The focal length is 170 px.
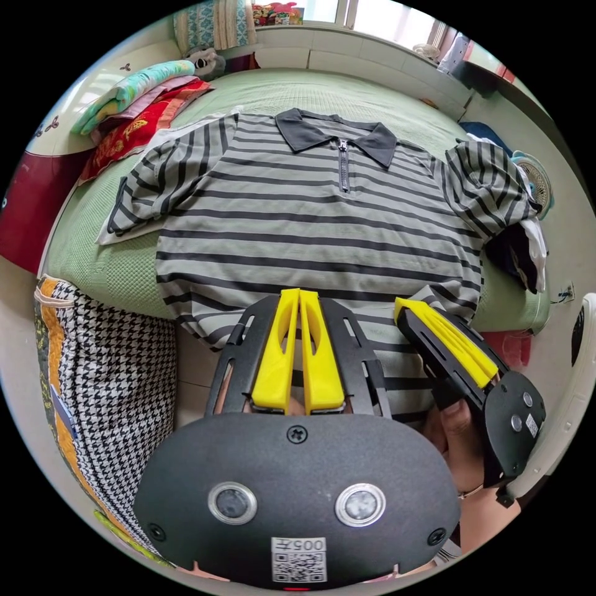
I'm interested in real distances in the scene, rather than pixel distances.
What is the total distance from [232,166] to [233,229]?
0.461 ft

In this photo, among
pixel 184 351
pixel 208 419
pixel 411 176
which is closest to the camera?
pixel 208 419

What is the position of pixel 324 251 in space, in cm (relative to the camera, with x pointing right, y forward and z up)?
(3.4, 24.5, 7.5)

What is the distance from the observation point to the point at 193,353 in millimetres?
652

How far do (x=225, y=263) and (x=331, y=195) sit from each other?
206 mm

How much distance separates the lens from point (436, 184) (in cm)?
27.3

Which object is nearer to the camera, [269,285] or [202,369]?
[269,285]

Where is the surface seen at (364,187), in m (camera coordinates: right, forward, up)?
(0.117, 0.269, 0.212)

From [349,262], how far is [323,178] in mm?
170

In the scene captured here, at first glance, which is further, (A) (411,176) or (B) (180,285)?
(A) (411,176)

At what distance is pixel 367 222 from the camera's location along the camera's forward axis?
9.99 inches

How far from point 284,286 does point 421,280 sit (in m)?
0.216

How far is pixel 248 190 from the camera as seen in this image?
0.824 ft

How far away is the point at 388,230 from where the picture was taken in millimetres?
252

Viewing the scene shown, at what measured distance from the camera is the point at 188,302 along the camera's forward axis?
0.237 metres

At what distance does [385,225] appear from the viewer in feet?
0.834

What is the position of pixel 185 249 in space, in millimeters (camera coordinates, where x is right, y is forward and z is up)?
(-180, 232, 83)

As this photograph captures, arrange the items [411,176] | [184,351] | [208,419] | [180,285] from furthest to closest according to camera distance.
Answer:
[184,351], [411,176], [180,285], [208,419]

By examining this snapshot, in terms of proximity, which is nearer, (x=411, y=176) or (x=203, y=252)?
(x=203, y=252)

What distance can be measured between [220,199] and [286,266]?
165mm

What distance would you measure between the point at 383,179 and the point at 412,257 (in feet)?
0.589

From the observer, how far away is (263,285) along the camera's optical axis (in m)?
0.235

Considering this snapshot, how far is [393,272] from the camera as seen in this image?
9.50 inches
